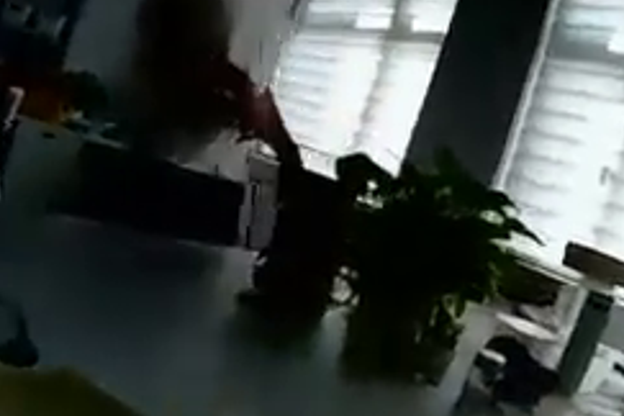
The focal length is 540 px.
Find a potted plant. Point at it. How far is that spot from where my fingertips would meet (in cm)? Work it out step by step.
Where the fingertips would meet: at (347, 405), depth ≈ 12.4 cm
Potted plant: at (424, 255), depth ≈ 87.7 cm
Forward = object depth - fingertip depth = 87.7 - 12.4 = 75.3 cm
Right of the fingertips ≈ 11.3 cm
Down from the fingertips ≈ 4.4 cm
Total distance = √(forward² + right² + down²) = √(75.3² + 11.3² + 4.4²) = 76.3 cm
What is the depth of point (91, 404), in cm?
37.9
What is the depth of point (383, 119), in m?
3.348
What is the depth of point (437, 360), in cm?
83.6
